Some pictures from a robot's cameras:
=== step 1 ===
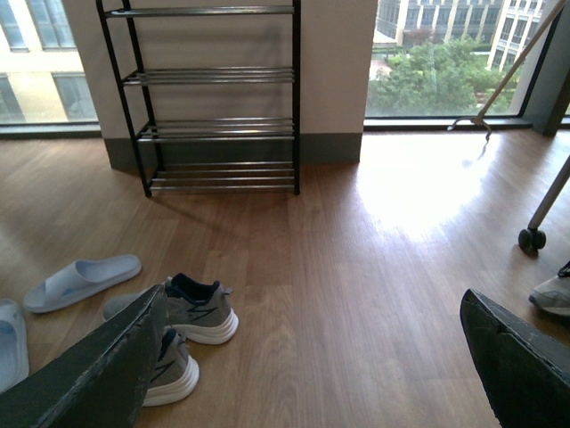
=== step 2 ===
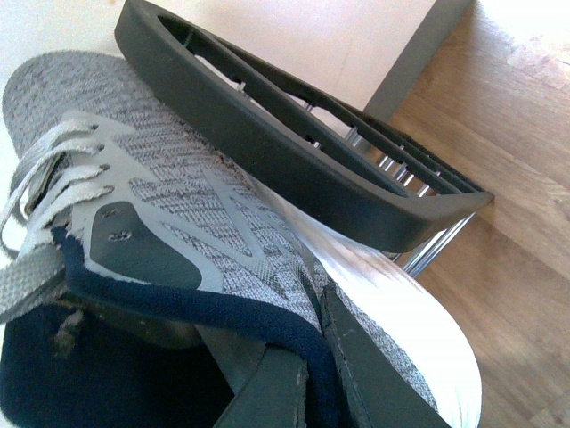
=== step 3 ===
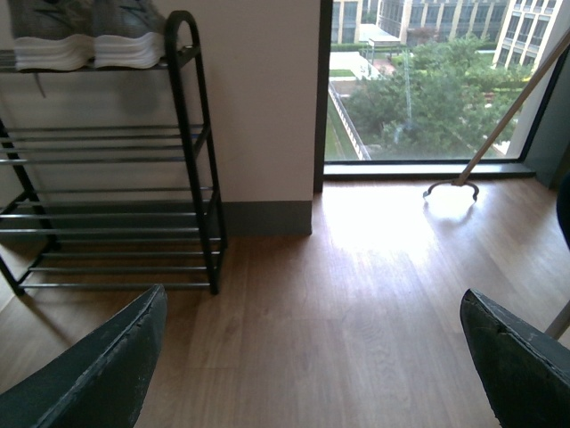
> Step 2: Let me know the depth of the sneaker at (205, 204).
Maybe 10.6 centimeters.
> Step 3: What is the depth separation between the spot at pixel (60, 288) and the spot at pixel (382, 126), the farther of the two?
The gap is 51.2 centimeters.
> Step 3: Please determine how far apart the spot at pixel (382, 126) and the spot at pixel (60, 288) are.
117.1 centimeters or so.
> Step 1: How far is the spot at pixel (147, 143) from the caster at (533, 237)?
Estimated: 127.0 centimeters.
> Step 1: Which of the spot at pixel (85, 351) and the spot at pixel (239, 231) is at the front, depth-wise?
Looks like the spot at pixel (85, 351).
